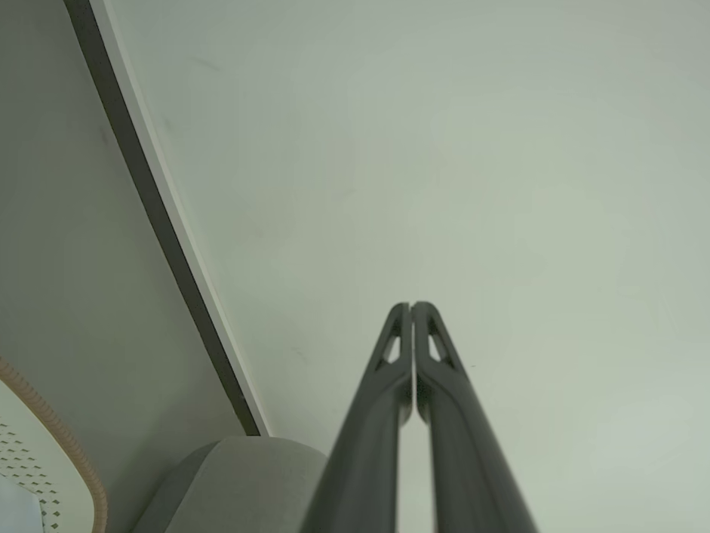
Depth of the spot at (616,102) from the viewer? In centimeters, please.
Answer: 49.9 cm
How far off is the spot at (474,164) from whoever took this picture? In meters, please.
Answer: 0.580 m
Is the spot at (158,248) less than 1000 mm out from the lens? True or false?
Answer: true
